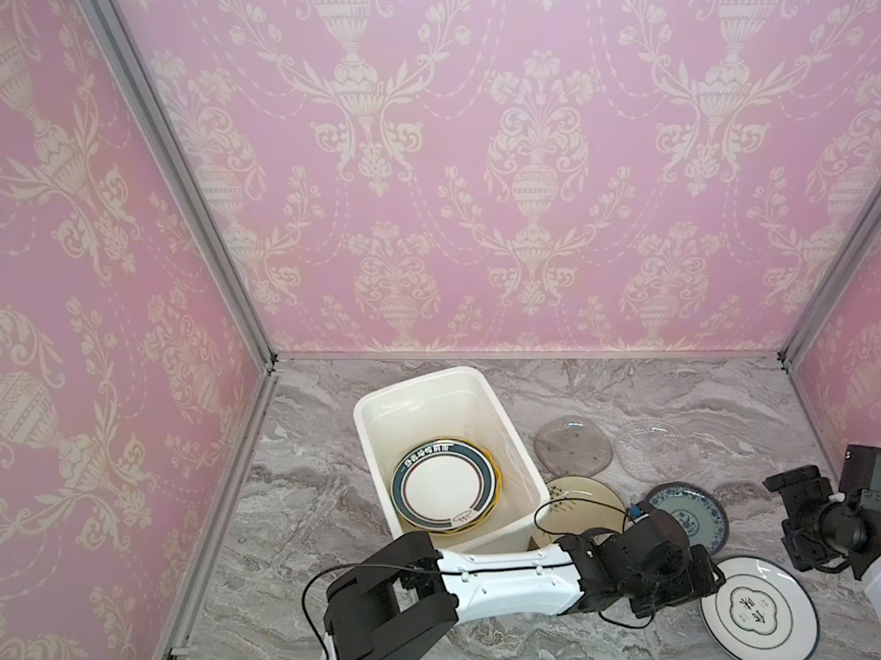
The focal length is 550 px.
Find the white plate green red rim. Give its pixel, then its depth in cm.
(443, 485), 98.3 cm
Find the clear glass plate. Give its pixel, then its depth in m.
(568, 445), 1.082 m
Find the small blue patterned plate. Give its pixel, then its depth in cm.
(707, 520), 97.4 cm
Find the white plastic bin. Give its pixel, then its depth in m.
(453, 468), 0.998 m
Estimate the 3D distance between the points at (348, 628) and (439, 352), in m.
0.85
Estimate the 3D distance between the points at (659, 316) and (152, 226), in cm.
96.6
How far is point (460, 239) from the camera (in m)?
1.04
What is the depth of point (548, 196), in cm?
97.8
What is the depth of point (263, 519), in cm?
98.1
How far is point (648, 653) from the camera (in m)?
0.84
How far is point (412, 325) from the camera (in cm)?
120.9
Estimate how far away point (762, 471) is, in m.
1.05
